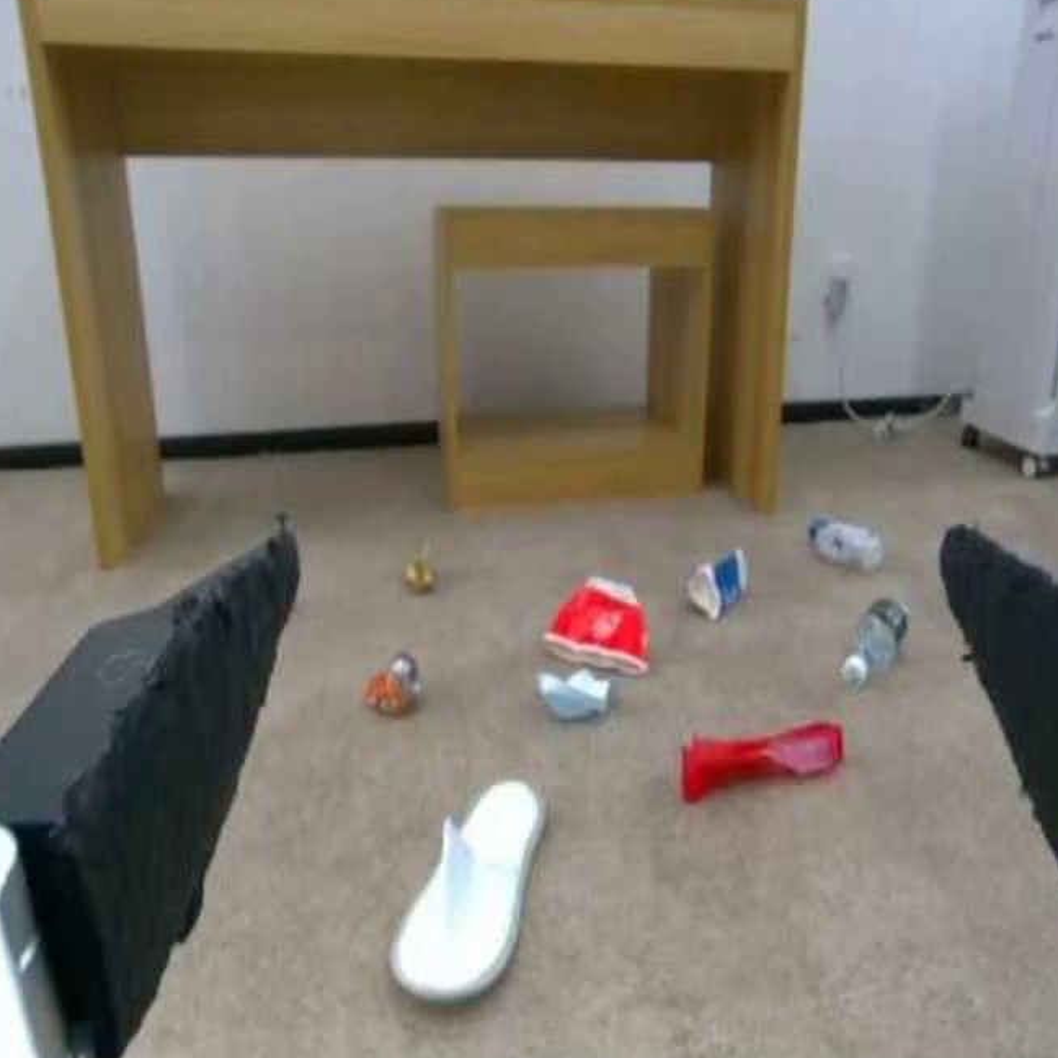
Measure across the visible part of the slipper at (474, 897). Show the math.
True size ≈ 23.9 cm
Endpoints: (429, 1001), (524, 783)
Apparent size = √((524 − 429)² + (1001 − 783)²) = 238 px
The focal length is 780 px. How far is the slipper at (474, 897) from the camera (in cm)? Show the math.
Distance from the camera = focal length × true size / apparent size = 780 × 23.9 / 238 = 78.3 cm
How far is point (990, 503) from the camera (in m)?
1.766
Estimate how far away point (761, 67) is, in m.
1.494
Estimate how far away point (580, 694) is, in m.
1.024
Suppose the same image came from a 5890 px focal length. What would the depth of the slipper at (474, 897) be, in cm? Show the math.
Distance from the camera = focal length × true size / apparent size = 5890 × 23.9 / 238 = 591.5 cm
